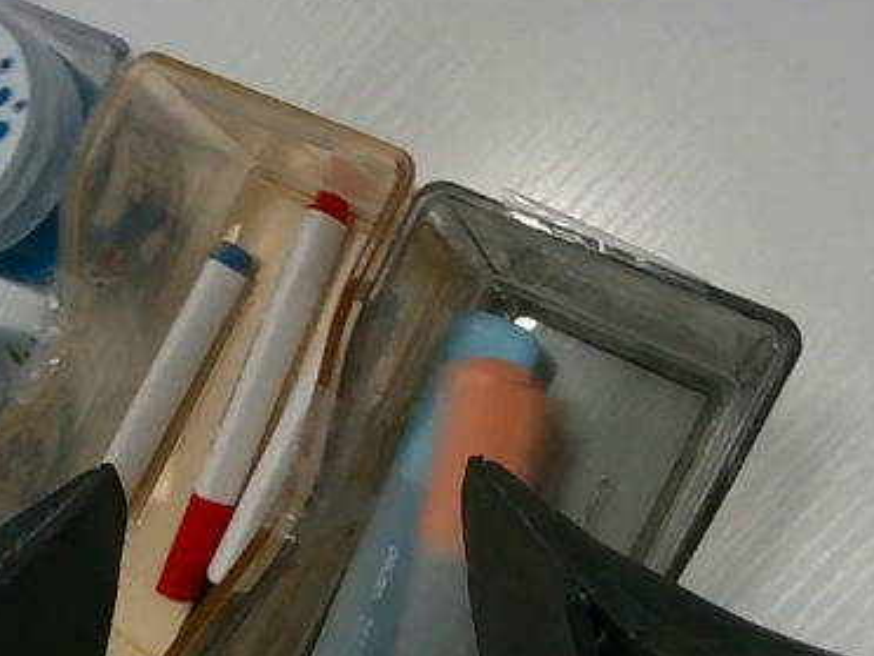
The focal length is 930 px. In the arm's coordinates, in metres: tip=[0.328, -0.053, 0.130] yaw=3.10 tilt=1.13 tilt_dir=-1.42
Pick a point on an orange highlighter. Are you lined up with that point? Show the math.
Orange highlighter: at (494, 400)
Spot straight below the gripper: (428, 515)
Gap right in the picture ≈ 0.017 m
Gap up in the picture ≈ 0.027 m
Picture right, in the arm's axes = (cos(yaw), sin(yaw)) = (cos(3.10), sin(3.10)) = (-0.999, 0.042)
Picture up, in the arm's axes = (-sin(yaw), cos(yaw)) = (-0.042, -0.999)
Move = gap right × picture right + gap up × picture up = 0.017 × (-0.999, 0.042) + 0.027 × (-0.042, -0.999) = (-0.018, -0.026) m
Target = tip + move = (0.328, -0.053) + (-0.018, -0.026) = (0.310, -0.079) m
Distance to move = √((-0.018)² + (-0.026)²) = 0.032 m
Lined up (within 0.02 m)? 0.032 ≥ 0.02, so no
